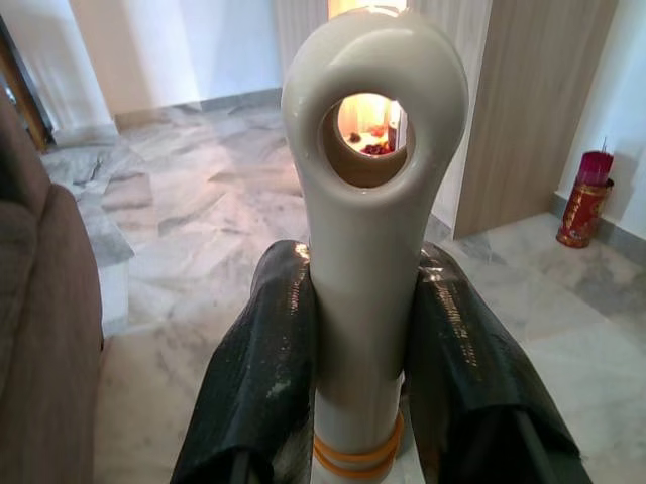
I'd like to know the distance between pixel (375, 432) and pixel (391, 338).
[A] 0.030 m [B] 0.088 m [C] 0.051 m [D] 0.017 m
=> [A] 0.030 m
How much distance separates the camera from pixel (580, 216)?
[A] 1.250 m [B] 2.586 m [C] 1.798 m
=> [A] 1.250 m
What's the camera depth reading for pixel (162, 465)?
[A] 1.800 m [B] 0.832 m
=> [B] 0.832 m
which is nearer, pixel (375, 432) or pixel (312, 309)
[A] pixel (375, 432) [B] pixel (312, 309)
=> [B] pixel (312, 309)
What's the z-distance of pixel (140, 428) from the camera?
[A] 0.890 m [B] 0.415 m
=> [A] 0.890 m
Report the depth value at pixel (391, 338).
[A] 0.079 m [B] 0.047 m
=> [A] 0.079 m
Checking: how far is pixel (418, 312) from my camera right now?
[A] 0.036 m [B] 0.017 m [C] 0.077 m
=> [C] 0.077 m
